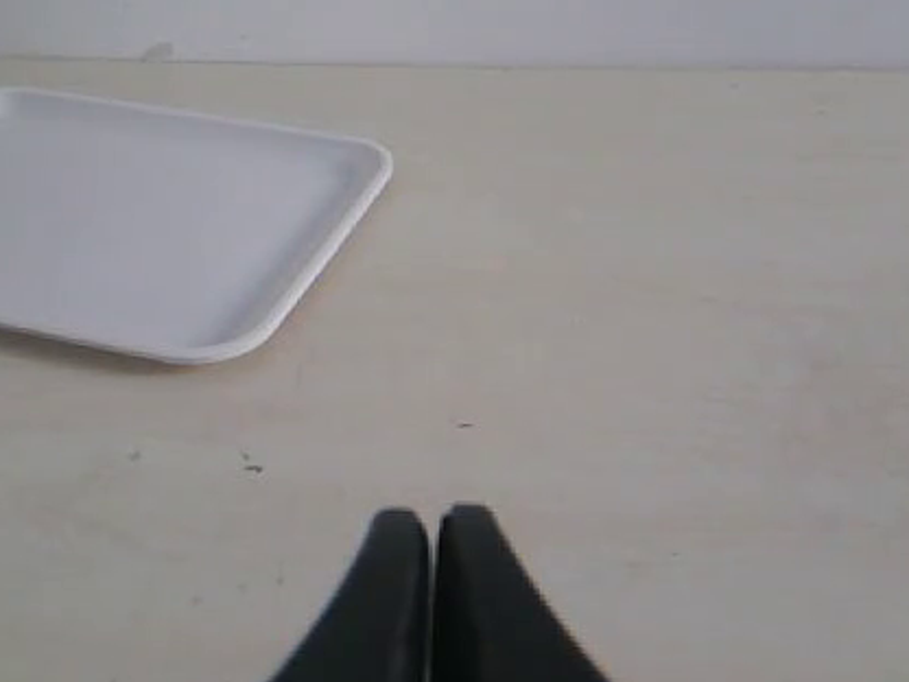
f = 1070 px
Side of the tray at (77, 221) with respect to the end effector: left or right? Left.
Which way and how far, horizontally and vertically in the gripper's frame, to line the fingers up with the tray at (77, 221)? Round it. Left by 7 inches; down by 3 inches.
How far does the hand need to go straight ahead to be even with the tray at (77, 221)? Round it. Approx. 16 inches.
